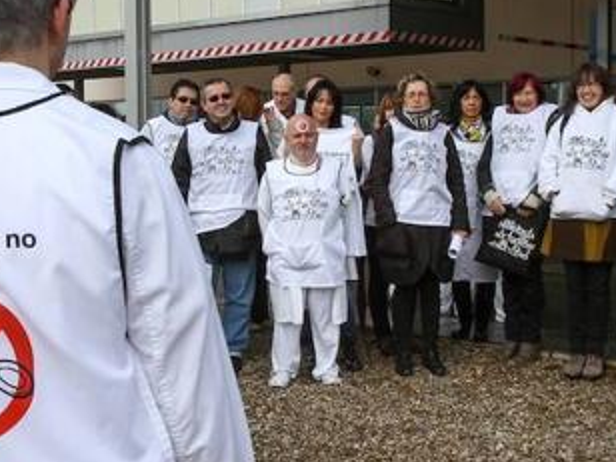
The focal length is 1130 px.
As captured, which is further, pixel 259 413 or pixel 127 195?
pixel 259 413

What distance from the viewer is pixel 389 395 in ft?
22.0

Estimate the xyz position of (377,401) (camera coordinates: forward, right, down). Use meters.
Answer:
(6.57, 0.40, 0.99)

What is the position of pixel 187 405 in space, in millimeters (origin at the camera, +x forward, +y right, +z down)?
(1797, -193, 277)

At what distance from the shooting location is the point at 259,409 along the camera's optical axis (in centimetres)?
648

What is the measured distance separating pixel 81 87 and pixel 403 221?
18020 millimetres

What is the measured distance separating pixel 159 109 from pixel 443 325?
16.2m

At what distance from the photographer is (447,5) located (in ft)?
54.9

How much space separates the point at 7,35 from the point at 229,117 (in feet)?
18.2

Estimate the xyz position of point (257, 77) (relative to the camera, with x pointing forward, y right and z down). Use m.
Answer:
(22.16, -0.99, -2.99)

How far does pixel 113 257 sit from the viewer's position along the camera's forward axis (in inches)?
68.7

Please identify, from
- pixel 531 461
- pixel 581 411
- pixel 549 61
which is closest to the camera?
pixel 531 461

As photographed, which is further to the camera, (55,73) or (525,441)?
(525,441)

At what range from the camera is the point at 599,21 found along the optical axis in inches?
593

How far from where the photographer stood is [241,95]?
327 inches

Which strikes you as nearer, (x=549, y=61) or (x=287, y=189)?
(x=287, y=189)

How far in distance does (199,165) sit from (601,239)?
259 cm

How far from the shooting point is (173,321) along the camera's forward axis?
5.85ft

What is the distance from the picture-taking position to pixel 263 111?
826 cm

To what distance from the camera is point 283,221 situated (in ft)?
23.1

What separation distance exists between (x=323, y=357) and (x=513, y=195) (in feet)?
5.41

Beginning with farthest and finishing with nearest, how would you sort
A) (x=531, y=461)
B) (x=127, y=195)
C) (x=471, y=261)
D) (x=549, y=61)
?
(x=549, y=61) > (x=471, y=261) > (x=531, y=461) > (x=127, y=195)

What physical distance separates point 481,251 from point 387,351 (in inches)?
38.8
